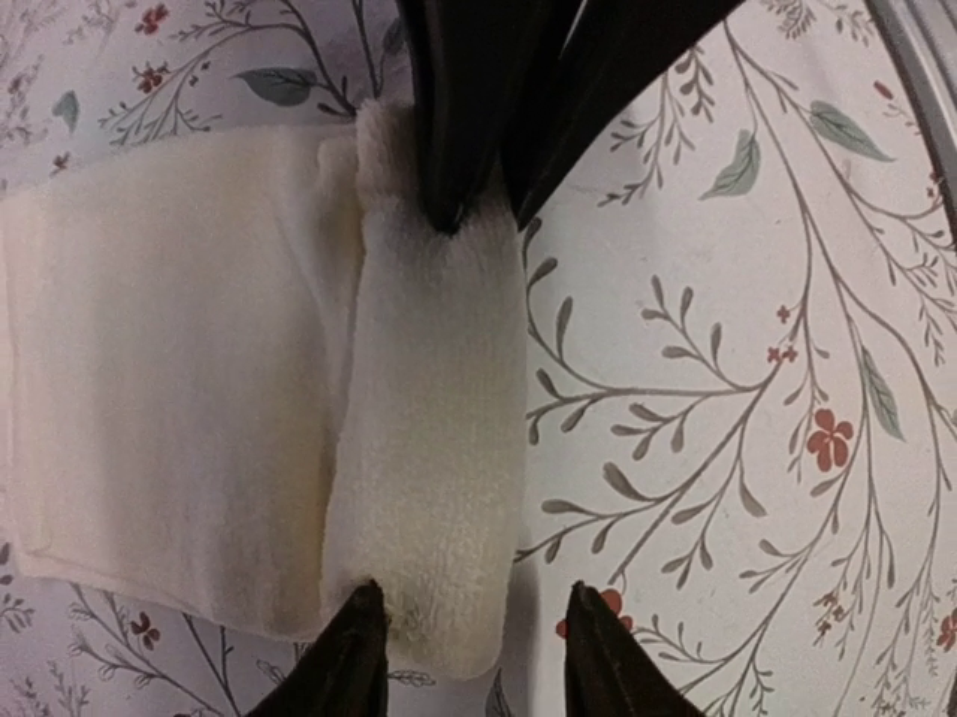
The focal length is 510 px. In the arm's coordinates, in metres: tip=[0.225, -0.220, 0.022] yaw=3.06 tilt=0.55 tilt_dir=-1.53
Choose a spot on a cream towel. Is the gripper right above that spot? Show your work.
Cream towel: at (184, 272)
Going straight down, the gripper lands at: (476, 609)
Offset right in the picture ≈ -0.078 m
Offset up in the picture ≈ 0.076 m
Picture right, in the arm's axes = (cos(yaw), sin(yaw)) = (cos(3.06), sin(3.06)) = (-0.997, 0.082)
Picture up, in the arm's axes = (-sin(yaw), cos(yaw)) = (-0.082, -0.997)
Move = offset right * picture right + offset up * picture up = -0.078 * (-0.997, 0.082) + 0.076 * (-0.082, -0.997) = (0.072, -0.082) m
Target = tip + move = (0.225, -0.220) + (0.072, -0.082) = (0.297, -0.302) m
Distance to move = sqrt(0.072^2 + (-0.082)^2) = 0.109 m
Lined up (within 0.02 m)? 0.109 >= 0.02, so no
